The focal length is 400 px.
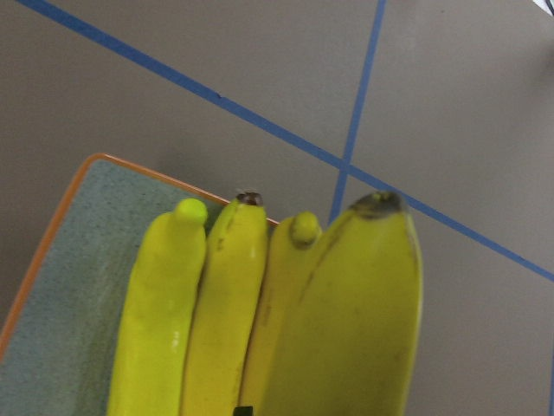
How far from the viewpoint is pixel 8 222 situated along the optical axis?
244 millimetres

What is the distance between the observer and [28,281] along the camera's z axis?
0.637 ft

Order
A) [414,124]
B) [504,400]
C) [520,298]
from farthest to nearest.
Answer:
1. [520,298]
2. [504,400]
3. [414,124]

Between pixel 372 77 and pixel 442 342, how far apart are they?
0.289 metres

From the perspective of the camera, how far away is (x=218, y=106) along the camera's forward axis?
0.323 m

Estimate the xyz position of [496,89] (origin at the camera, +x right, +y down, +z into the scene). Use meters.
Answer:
(0.288, -0.158, 0.527)

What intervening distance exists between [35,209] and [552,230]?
62.5 centimetres

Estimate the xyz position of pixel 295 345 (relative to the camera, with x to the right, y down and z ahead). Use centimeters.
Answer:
(0.8, 5.6, 16.6)

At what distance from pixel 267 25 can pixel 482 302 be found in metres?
0.386

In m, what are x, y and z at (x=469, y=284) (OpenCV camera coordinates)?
(0.221, 0.086, 0.461)

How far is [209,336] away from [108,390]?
2.34 inches

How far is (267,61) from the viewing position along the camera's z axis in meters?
0.350

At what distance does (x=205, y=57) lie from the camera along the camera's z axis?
1.054 ft

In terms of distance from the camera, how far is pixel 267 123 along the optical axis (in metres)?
0.345

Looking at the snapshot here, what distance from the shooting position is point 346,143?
388mm

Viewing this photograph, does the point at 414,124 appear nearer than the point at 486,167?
Yes

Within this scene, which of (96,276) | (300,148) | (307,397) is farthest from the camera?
(300,148)

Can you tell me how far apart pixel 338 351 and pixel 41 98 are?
242 millimetres

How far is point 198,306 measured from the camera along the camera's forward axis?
22.3 cm

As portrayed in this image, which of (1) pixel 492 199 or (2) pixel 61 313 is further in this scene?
(1) pixel 492 199

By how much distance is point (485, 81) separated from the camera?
0.516 metres

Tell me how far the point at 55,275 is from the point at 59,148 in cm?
9.9

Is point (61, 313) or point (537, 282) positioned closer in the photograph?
point (61, 313)
